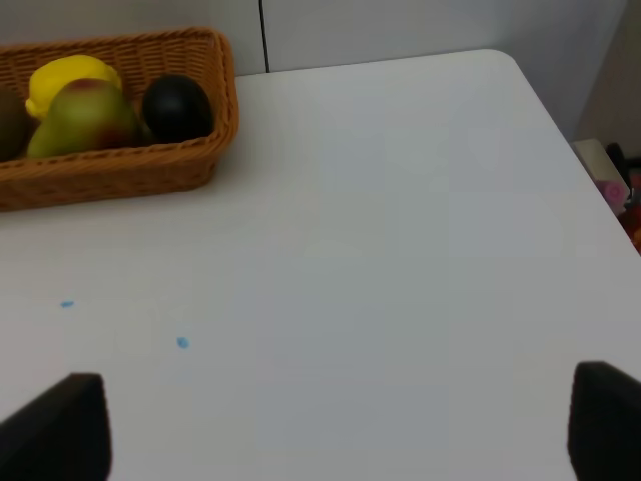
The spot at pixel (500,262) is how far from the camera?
49 centimeters
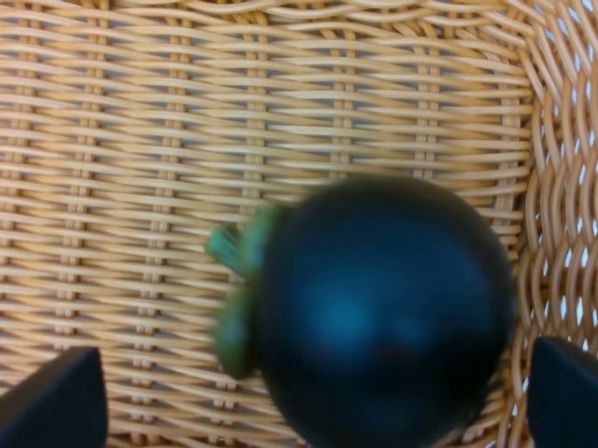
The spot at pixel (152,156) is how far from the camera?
20 centimeters
